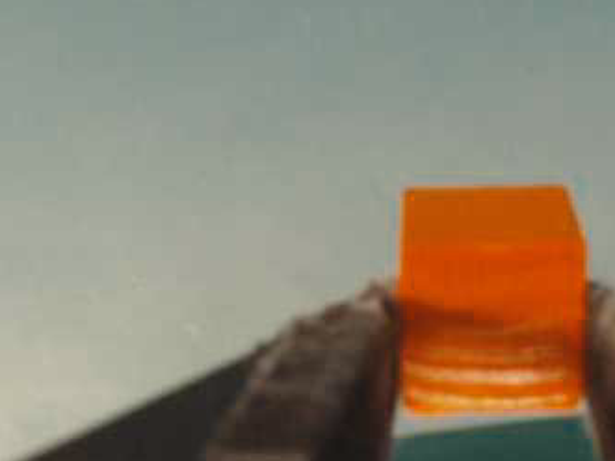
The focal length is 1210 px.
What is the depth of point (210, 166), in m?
0.31
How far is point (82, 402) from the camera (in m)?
0.34
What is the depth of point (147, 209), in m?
0.32
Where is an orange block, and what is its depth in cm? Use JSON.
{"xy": [485, 289], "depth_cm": 14.1}
